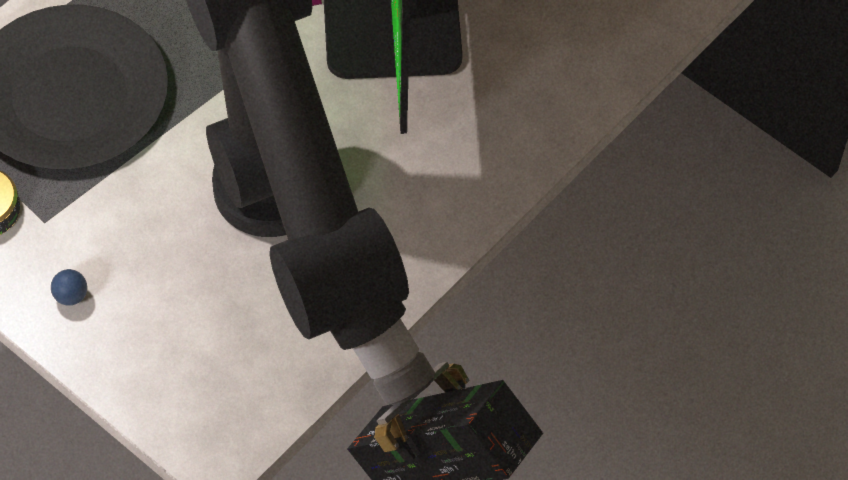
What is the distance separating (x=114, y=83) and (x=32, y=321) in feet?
1.126

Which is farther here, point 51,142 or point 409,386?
point 51,142

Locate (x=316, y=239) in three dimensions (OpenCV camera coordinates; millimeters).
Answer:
(-111, -1, 2493)

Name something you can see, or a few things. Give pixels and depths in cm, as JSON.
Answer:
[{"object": "box", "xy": [454, 437], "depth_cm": 248.8}]

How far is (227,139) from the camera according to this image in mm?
2791

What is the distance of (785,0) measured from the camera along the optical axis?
149.08 inches

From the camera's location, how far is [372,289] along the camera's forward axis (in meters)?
2.489

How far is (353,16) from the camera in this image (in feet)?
9.992

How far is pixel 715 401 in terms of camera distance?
381.9 cm

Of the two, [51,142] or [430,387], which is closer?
[51,142]

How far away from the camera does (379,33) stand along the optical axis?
3033 millimetres

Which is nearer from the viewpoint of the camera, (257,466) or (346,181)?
(346,181)

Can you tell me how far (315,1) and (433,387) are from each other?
940mm

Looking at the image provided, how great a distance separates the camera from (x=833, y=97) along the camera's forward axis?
387.4 centimetres

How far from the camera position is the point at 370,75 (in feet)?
9.851

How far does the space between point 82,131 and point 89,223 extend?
0.427 feet

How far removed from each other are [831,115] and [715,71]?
0.241 m

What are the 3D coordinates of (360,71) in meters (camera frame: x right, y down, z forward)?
(-0.079, -0.210, 3.003)
